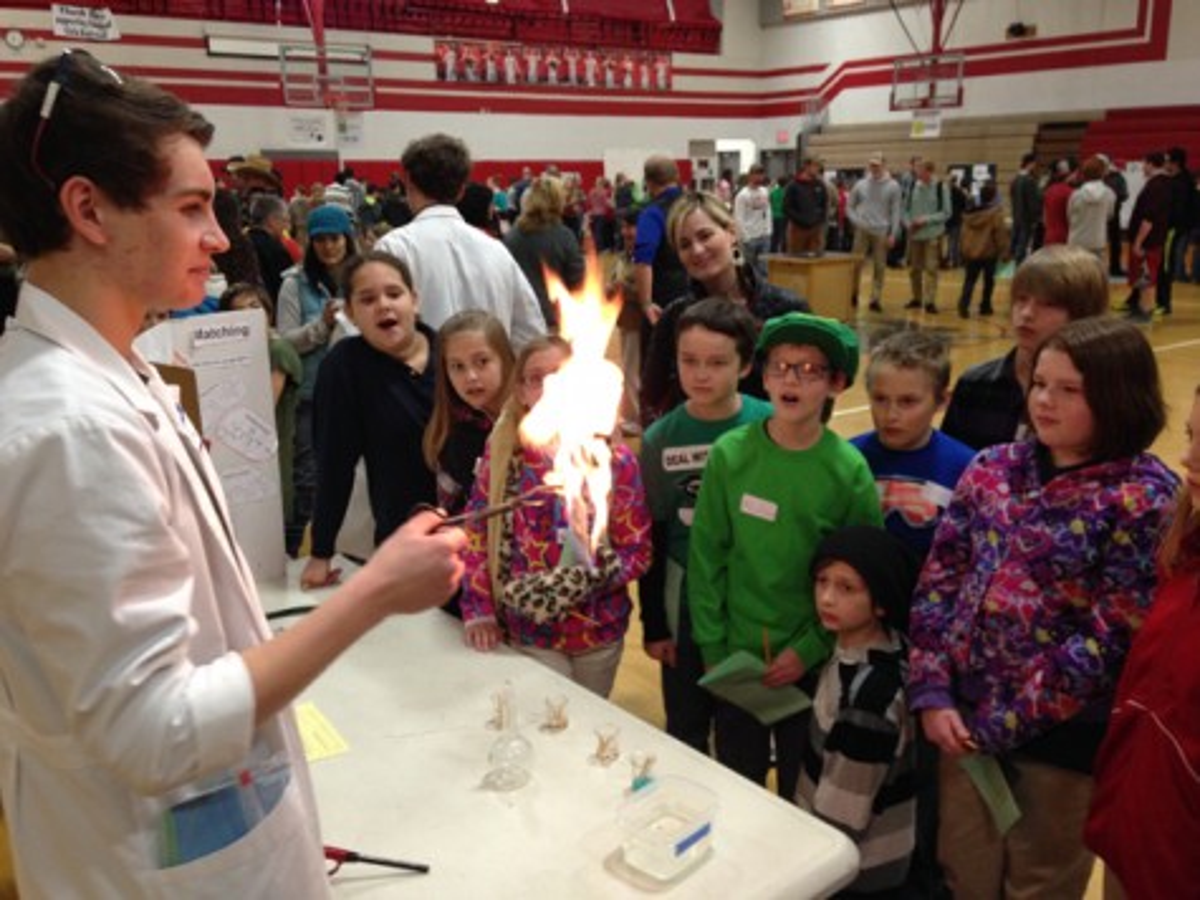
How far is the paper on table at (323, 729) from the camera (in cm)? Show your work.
Edge pixels: (310, 701), (327, 759)
Physical span: about 13.2 cm
Span in the image = sqrt((327 - 310)^2 + (759 - 701)^2) = 60 px
Focal length: about 910 px
Depth = focal length * physical span / span in the image = 910 * 13.2 / 60 = 200.2 cm
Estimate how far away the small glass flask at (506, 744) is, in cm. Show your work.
Edge pixels: (511, 685), (496, 791)
Physical span: about 21.9 cm
Span in the image = sqrt((511 - 496)^2 + (791 - 685)^2) = 107 px
Depth = focal length * physical span / span in the image = 910 * 21.9 / 107 = 186.3 cm
